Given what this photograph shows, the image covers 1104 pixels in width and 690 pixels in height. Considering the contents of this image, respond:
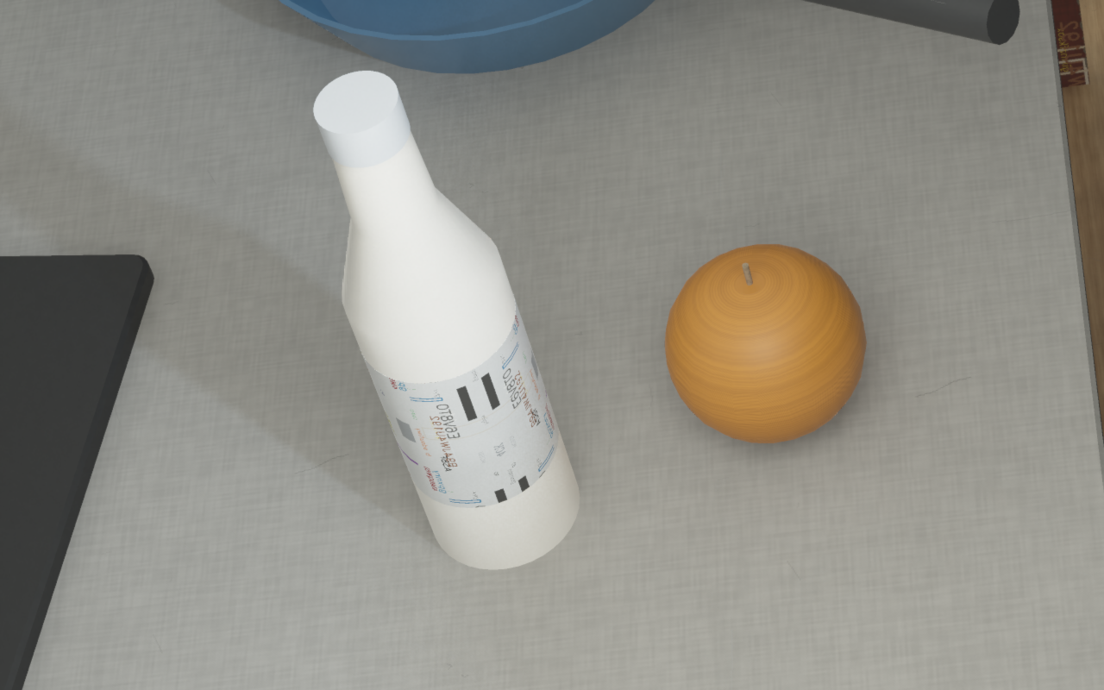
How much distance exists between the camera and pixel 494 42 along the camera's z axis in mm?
1421

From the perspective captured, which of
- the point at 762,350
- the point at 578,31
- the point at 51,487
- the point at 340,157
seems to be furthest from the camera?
the point at 578,31

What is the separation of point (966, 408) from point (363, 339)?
0.814 feet

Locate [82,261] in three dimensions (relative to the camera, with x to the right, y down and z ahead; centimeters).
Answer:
(-20.3, -3.6, 142.1)

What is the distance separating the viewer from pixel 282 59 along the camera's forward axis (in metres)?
1.495

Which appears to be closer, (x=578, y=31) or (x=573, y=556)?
(x=573, y=556)

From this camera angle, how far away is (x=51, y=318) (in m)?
1.402

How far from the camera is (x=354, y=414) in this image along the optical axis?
1.346 m

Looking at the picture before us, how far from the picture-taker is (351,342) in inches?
54.03

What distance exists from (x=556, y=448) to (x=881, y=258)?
17.3 centimetres

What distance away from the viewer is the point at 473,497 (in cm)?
124.3

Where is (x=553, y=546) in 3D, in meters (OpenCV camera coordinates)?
(0.001, 0.078, 1.278)

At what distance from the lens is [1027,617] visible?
1210 mm

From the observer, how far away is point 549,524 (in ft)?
4.166

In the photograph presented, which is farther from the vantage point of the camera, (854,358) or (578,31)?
(578,31)

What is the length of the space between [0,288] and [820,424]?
1.245ft

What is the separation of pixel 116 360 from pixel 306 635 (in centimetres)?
17.2
